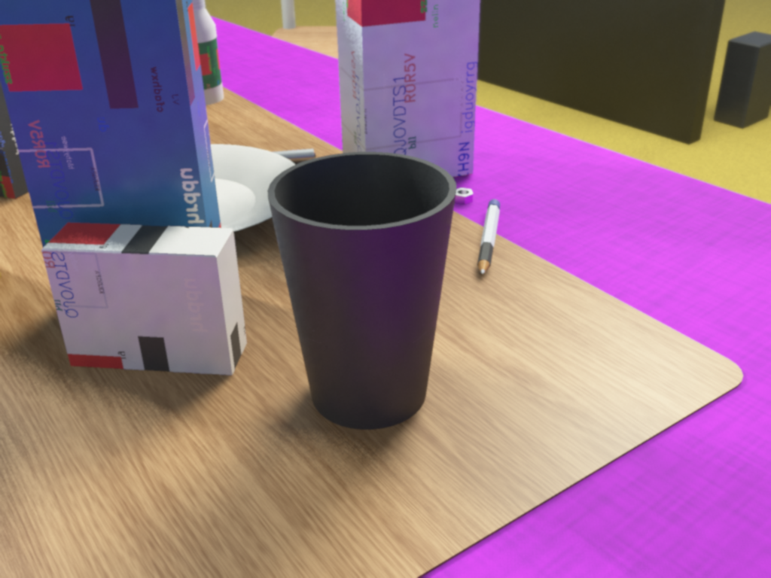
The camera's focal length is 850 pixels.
- the box at pixel <147, 296> depth estimate (m): 0.420
- closest between the point at <15, 121> and the pencil at pixel <489, 235>: point at <15, 121>
- real distance the cup at pixel <364, 278> to the point at <188, 62> (m): 0.151
- depth to the nut at pixel <464, 196> (m): 0.611
- straight-line distance the nut at pixel <464, 196> to the box at pixel <147, 296> (m): 0.267
- the pencil at pixel <489, 235> → the point at <375, 373> length (m): 0.199
